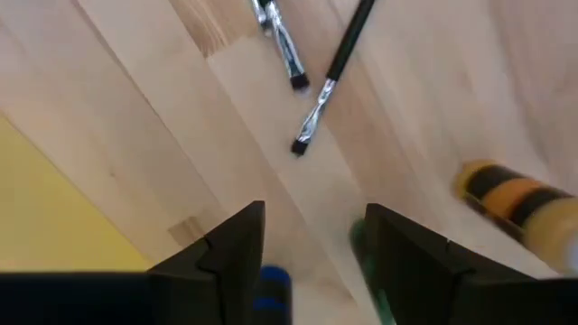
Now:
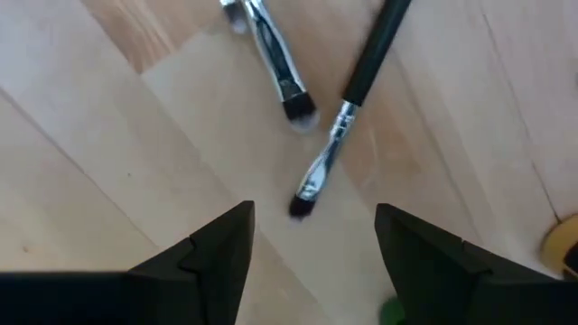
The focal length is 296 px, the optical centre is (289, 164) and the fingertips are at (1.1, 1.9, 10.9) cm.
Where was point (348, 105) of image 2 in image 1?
[329, 80]
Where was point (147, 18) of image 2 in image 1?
[214, 25]
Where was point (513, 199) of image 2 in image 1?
[434, 149]
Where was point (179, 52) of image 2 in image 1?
[231, 47]
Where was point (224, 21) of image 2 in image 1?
[259, 29]
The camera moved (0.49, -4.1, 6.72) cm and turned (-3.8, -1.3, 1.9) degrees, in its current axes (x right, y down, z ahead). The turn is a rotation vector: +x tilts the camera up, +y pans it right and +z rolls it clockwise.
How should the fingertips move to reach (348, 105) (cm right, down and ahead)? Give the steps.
Match in image 1: (329, 80)
Lens distortion: small
With the camera's turn undone = (329, 80) rotated by (3.8, 1.3, -1.9) degrees = (334, 57)
Parallax in y = 57 - 105 = -48 px
Pixels from centre = 57 - 164 = -107 px
Depth = (focal length * move down - pixels from centre * move ahead) / parallax = (296 * (-4.1) - (-107) * 6.72) / (-48) = (-1213.6 - (-719.04)) / (-48) = -494.56 / (-48) = 10.3 cm
Right of the camera = (x - centre x) * depth / focal length = (348 - 289) * 10.3 / 296 = 2.1 cm
Down from the camera = (y - centre y) * depth / focal length = (105 - 164) * 10.3 / 296 = -2.1 cm
From the fingertips = (right, down, depth) - fingertips = (2.1, -2.1, 10.3) - (1.1, 1.9, 10.9) = (1.0, -4.0, -0.6) cm
Would closing now pinch that exact spot? no
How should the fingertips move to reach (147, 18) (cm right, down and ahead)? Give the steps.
Match in image 1: (214, 25)
Lens distortion: small
With the camera's turn undone = (214, 25) rotated by (3.8, 1.3, -1.9) degrees = (214, 4)
Parallax in x = 214 - 147 = 67 px
Pixels from centre = 214 - 289 = -75 px
Depth = (focal length * move right - pixels from centre * move ahead) / parallax = (296 * 0.49 - (-75) * 6.72) / 67 = (145.04 - (-504)) / 67 = 649.04 / 67 = 9.7 cm
Right of the camera = (x - centre x) * depth / focal length = (147 - 289) * 9.7 / 296 = -4.7 cm
Down from the camera = (y - centre y) * depth / focal length = (18 - 164) * 9.7 / 296 = -4.8 cm
From the fingertips = (right, down, depth) - fingertips = (-4.7, -4.8, 9.7) - (1.1, 1.9, 10.9) = (-5.8, -6.7, -1.2) cm
Would closing now pinch that exact spot? no
